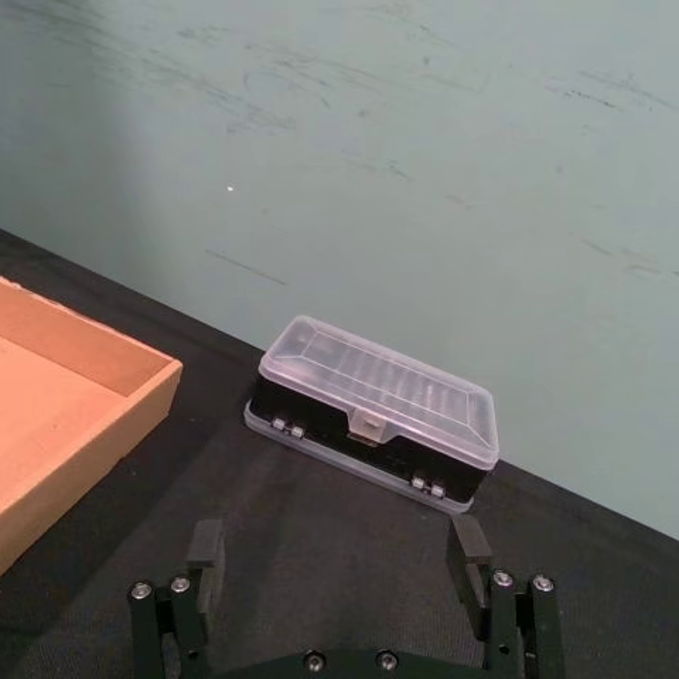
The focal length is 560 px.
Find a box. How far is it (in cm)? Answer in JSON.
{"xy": [338, 396], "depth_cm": 34.0}
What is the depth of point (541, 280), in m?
0.618
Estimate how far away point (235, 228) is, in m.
0.723
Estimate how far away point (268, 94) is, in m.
0.649
